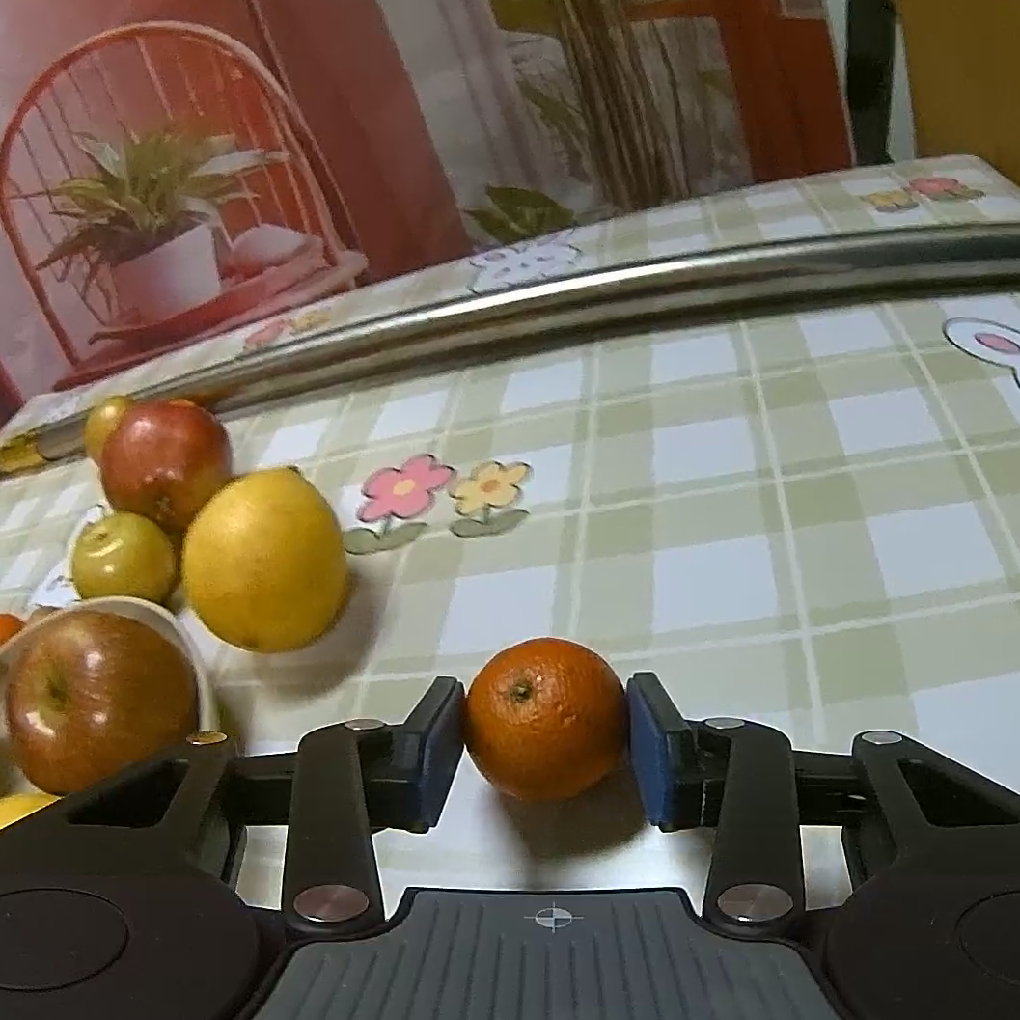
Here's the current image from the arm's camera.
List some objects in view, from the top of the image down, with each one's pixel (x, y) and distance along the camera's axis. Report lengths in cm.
yellow round fruit: [107, 414]; 37.2 cm
brown red apple: [162, 461]; 28.7 cm
yellow round fruit: [120, 554]; 26.0 cm
yellow round fruit: [264, 567]; 20.8 cm
brown red apple: [94, 695]; 16.6 cm

